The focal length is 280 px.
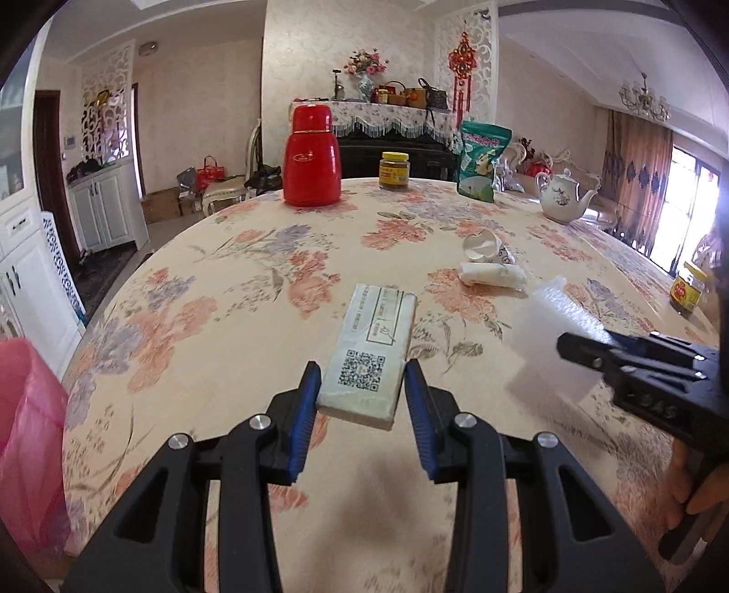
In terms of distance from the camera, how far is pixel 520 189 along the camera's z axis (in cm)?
278.5

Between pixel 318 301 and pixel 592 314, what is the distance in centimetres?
36.6

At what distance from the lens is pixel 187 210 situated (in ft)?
10.103

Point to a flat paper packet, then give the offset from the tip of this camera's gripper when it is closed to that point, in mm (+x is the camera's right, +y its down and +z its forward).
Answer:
(373,346), offset (4, -15, -12)

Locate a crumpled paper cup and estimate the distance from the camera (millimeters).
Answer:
(485, 247), 355 millimeters

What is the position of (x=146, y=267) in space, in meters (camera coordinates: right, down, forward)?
(-0.351, -0.054, 0.353)

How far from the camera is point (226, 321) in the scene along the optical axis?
26.1 cm

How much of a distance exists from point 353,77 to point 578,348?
2845mm

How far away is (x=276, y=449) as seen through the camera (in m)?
0.070

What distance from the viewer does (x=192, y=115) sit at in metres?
2.615

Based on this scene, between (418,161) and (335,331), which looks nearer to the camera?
(335,331)

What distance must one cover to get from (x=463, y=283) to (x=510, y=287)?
0.207 ft

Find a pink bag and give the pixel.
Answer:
[27, 437]

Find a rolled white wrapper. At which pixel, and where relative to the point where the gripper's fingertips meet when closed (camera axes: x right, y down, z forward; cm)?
(492,276), offset (16.0, -6.5, 19.1)

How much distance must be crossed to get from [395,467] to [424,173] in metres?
2.693

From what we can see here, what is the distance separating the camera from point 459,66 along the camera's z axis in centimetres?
187.7

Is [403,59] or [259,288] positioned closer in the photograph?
[259,288]

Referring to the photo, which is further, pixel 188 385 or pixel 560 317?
pixel 560 317

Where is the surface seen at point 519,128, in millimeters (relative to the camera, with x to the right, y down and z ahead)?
(2122, -2342, 2867)

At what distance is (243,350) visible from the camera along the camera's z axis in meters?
0.229

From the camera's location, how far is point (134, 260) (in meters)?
2.059
